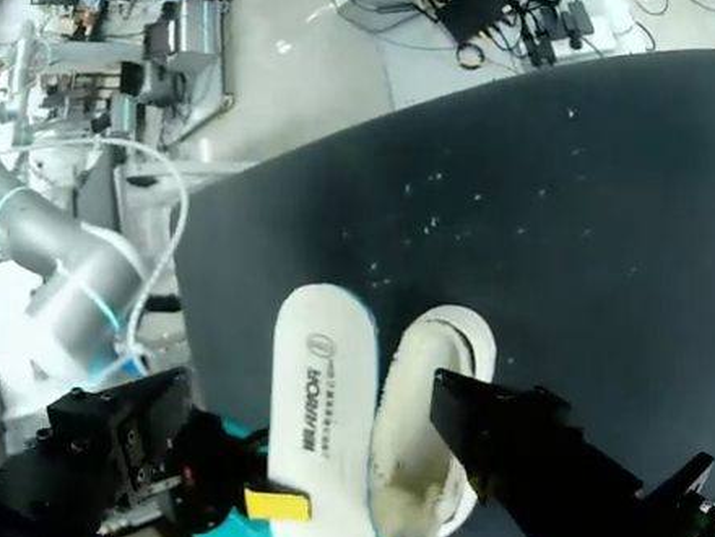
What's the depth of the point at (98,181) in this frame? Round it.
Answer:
111 centimetres.
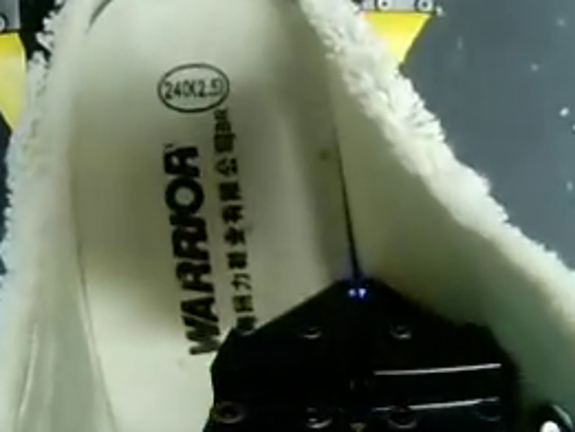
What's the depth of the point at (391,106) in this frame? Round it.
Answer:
9 centimetres.
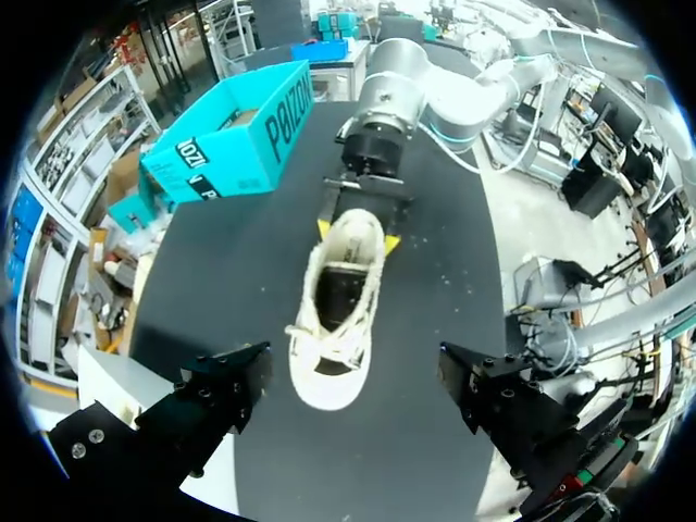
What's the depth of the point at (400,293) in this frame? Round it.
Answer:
32 centimetres.
